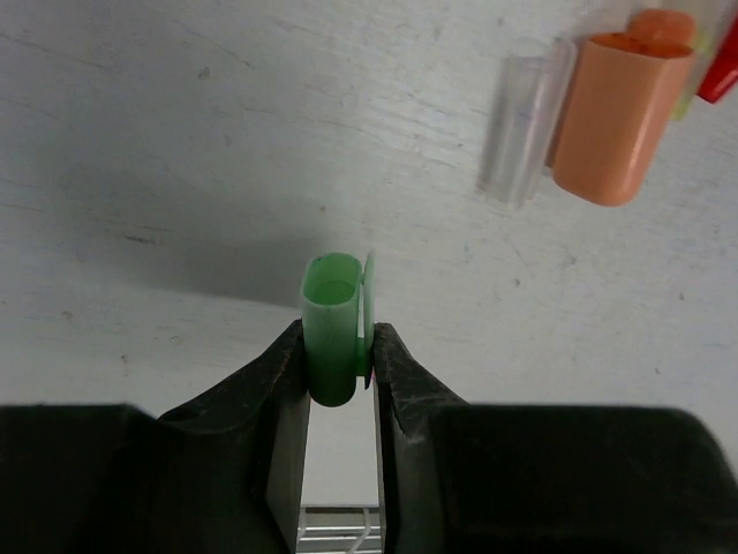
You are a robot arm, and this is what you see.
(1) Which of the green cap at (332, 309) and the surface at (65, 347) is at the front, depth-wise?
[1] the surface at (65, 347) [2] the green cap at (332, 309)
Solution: 2
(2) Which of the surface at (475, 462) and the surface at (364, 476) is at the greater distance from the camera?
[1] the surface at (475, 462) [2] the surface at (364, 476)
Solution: 2
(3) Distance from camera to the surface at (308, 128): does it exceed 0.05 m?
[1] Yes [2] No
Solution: 1
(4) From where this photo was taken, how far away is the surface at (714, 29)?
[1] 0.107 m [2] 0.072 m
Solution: 1
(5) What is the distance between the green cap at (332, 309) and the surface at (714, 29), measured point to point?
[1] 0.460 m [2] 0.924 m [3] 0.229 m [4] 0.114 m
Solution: 4
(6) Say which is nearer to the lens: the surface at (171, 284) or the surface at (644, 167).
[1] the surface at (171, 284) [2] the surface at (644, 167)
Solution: 2
